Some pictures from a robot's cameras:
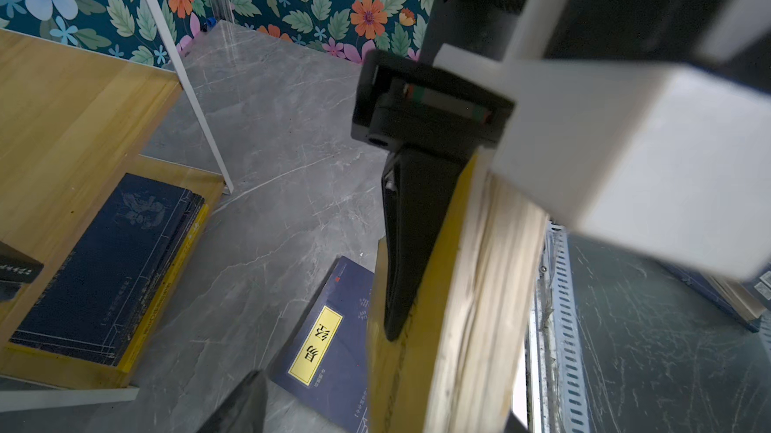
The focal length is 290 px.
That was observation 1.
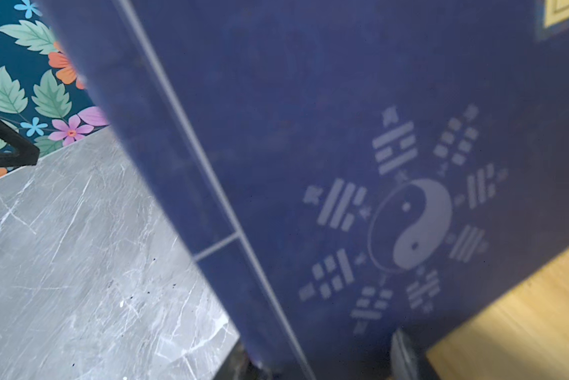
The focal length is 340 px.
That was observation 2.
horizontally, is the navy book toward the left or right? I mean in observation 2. right
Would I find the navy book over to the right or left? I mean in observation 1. left
